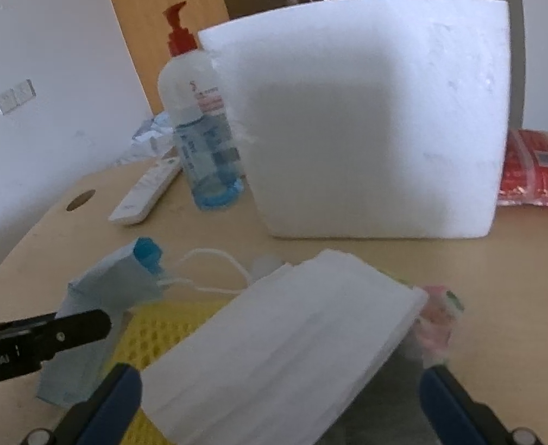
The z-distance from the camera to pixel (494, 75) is 13.7 centimeters.
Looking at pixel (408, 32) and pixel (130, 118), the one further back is pixel (130, 118).
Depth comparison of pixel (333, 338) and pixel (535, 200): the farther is pixel (535, 200).
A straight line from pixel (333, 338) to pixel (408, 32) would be 15.2 centimeters long.
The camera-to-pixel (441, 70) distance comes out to 14.6 centimeters.
